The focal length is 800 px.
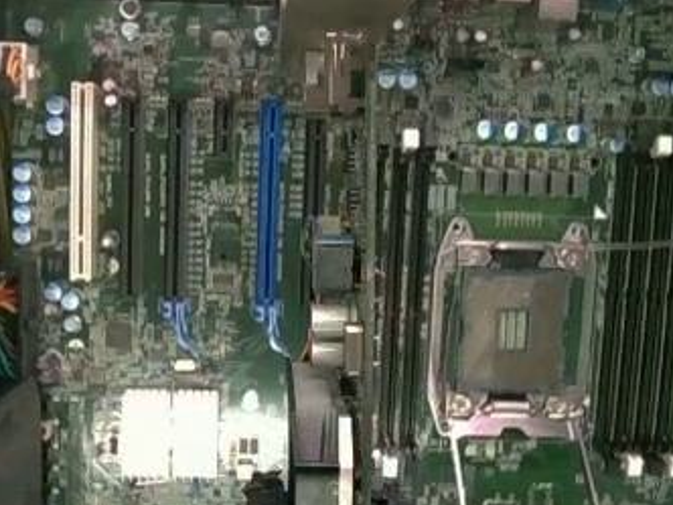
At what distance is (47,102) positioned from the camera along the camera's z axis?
13.43 inches

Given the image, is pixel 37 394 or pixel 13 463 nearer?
pixel 13 463

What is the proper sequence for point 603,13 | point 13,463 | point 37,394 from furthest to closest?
point 603,13
point 37,394
point 13,463

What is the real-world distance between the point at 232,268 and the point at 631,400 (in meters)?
0.199

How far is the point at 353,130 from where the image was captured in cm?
35.9

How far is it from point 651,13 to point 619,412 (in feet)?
0.607

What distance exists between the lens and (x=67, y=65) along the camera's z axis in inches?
13.59

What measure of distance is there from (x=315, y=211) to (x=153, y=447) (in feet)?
0.430

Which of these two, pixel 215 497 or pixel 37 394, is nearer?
pixel 37 394

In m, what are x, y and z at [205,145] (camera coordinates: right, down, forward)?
(-0.059, -0.048, 0.355)

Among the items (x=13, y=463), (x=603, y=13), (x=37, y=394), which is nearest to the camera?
(x=13, y=463)

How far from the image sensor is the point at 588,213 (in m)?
0.376

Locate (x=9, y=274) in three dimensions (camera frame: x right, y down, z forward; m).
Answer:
(-0.138, 0.009, 0.329)

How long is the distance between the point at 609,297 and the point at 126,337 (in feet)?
0.735

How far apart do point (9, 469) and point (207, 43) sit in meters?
0.196

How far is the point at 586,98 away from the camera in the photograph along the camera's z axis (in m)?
0.371

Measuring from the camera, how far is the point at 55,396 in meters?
0.358

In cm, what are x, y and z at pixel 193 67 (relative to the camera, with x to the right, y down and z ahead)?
(-6.4, -8.2, 35.2)

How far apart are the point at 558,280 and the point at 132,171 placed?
7.91 inches

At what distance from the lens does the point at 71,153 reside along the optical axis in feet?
1.116

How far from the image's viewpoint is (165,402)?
1.184 feet

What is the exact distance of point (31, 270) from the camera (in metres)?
0.343
